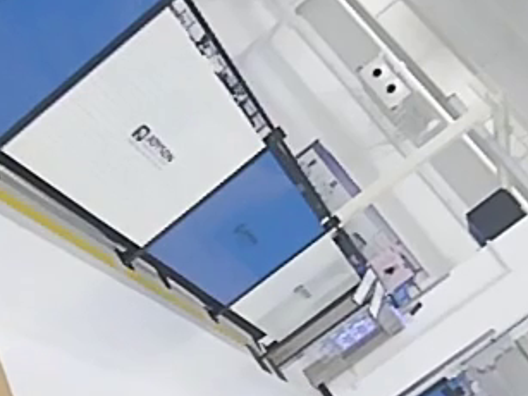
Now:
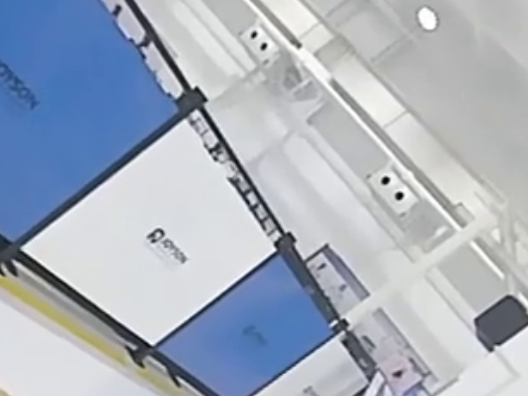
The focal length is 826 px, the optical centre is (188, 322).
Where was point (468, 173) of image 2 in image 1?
[462, 63]
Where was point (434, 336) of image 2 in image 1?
[425, 232]
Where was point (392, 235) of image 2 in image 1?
[384, 129]
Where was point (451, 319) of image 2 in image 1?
[443, 214]
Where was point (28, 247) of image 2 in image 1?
[9, 147]
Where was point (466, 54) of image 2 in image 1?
out of view
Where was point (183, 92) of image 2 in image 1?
out of view
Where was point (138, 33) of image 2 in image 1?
out of view
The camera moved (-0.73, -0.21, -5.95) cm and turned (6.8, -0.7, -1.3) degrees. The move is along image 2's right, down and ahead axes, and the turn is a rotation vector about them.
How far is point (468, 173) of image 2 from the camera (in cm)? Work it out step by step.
Same point in image 1: (462, 63)
Lens distortion: small
With the camera's turn undone = (462, 63) rotated by (-6.8, 0.7, 1.3) degrees = (470, 173)
Shift in x = 470 - 468 = 2 px, too small to triangulate
Estimated depth: about 688.3 cm
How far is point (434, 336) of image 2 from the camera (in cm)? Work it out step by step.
Same point in image 1: (425, 232)
Lens distortion: small
With the camera's turn undone = (425, 232) rotated by (-6.8, 0.7, 1.3) degrees = (436, 336)
Shift in x = 436 - 434 = 2 px, too small to triangulate
Estimated depth: about 665.2 cm
